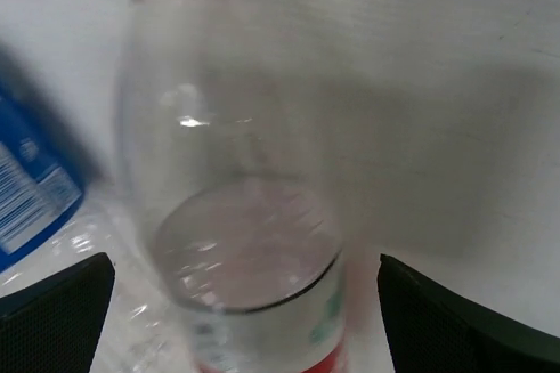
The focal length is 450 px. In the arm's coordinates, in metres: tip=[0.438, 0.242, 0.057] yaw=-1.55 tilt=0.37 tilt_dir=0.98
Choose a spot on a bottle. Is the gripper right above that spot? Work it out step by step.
Bottle: pixel (266, 329)
Where the gripper would land: (243, 263)
Offset right in the picture ~ 0.014 m
Offset up in the picture ~ -0.005 m
Picture right, in the arm's axes = (cos(yaw), sin(yaw)) = (cos(-1.55), sin(-1.55)) = (0.021, -1.000)
Picture up, in the arm's axes = (-sin(yaw), cos(yaw)) = (1.000, 0.021)
Move = offset right * picture right + offset up * picture up = 0.014 * (0.021, -1.000) + (-0.005) * (1.000, 0.021) = (-0.005, -0.014) m
Goal = tip + move = (0.438, 0.242) + (-0.005, -0.014) = (0.433, 0.228) m
Distance to move = sqrt((-0.005)**2 + (-0.014)**2) = 0.015 m
Lined up (within 0.02 m)? 0.015 < 0.02, so yes
